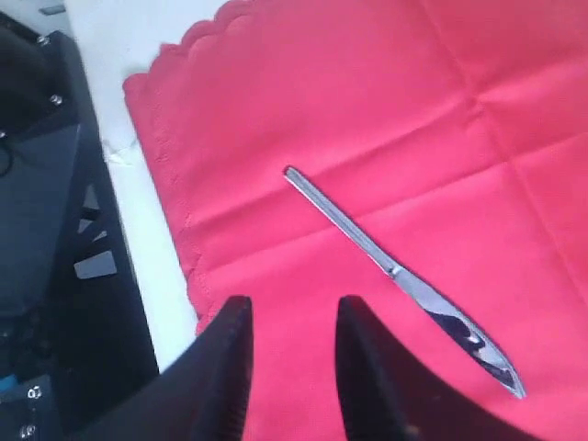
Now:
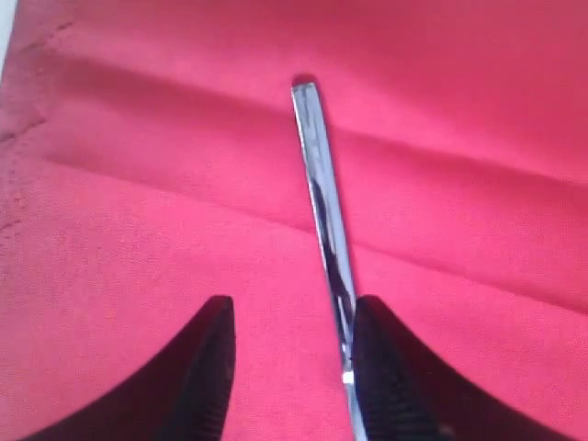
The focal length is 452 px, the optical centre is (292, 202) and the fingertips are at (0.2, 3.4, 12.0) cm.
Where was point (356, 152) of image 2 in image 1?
[326, 179]
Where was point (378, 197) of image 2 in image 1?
[349, 190]
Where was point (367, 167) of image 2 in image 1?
[335, 181]
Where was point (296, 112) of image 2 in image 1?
[291, 182]
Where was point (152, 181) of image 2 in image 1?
[254, 250]
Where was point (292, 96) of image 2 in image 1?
[285, 177]
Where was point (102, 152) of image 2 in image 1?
[229, 252]
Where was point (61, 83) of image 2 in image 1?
[198, 237]
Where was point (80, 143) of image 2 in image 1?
[219, 254]
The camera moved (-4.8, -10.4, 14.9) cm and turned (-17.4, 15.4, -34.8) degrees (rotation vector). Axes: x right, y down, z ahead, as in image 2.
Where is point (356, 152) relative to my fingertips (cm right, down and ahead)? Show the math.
In image 1: (326, 179)
Lens distortion: small
With the camera's turn undone = (326, 179) rotated by (17.4, -15.4, 34.8) degrees = (259, 30)
Shift in y = 30 − 152 = -122 px
Pixels from centre = 30 − 202 = -172 px
Depth = (focal length × move down − pixels from centre × move ahead) ÷ shift = (452 × (-10.4) − (-172) × 14.9) ÷ (-122) = (-4700.8 − (-2562.8)) ÷ (-122) = -2138 ÷ (-122) = 17.5 cm
Right of the camera = (x − centre x) × depth ÷ focal length = (356 − 292) × 17.5 ÷ 452 = 2.5 cm
Down from the camera = (y − centre y) × depth ÷ focal length = (152 − 202) × 17.5 ÷ 452 = -1.9 cm
From the fingertips = (right, down, depth) − fingertips = (2.5, -1.9, 17.5) − (0.2, 3.4, 12.0) = (2.3, -5.3, 5.5) cm
Between the fingers? no
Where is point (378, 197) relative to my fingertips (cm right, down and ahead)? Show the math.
In image 1: (349, 190)
Lens distortion: small
With the camera's turn undone = (349, 190) rotated by (17.4, -15.4, 34.8) degrees = (272, 55)
Shift in y = 55 − 197 = -142 px
Pixels from centre = 55 − 202 = -147 px
Depth = (focal length × move down − pixels from centre × move ahead) ÷ shift = (452 × (-10.4) − (-147) × 14.9) ÷ (-142) = (-4700.8 − (-2190.3)) ÷ (-142) = -2510.5 ÷ (-142) = 17.7 cm
Right of the camera = (x − centre x) × depth ÷ focal length = (378 − 292) × 17.7 ÷ 452 = 3.4 cm
Down from the camera = (y − centre y) × depth ÷ focal length = (197 − 202) × 17.7 ÷ 452 = -0.2 cm
From the fingertips = (right, down, depth) − fingertips = (3.4, -0.2, 17.7) − (0.2, 3.4, 12.0) = (3.2, -3.6, 5.7) cm
Between the fingers? no
